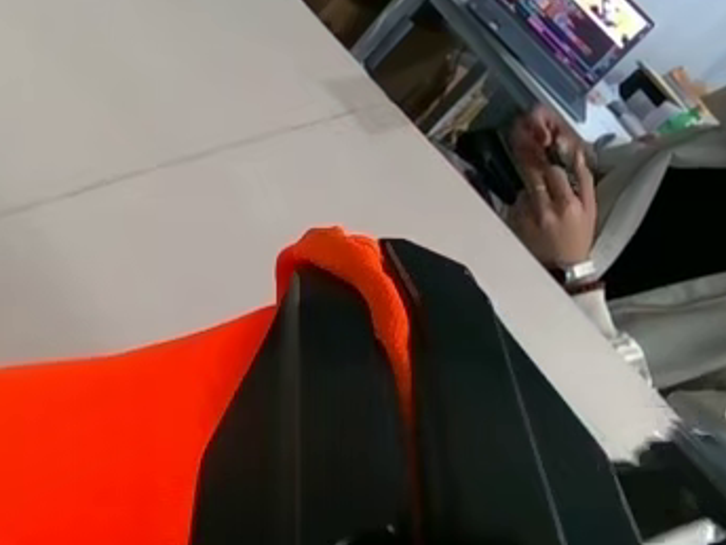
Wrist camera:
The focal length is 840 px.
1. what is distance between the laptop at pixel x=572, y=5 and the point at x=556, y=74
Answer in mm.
about 150 millimeters
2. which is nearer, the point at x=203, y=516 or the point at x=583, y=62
the point at x=203, y=516
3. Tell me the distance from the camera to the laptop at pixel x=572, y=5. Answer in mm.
about 1532 millimeters
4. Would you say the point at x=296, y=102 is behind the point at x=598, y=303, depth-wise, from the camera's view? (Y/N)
N
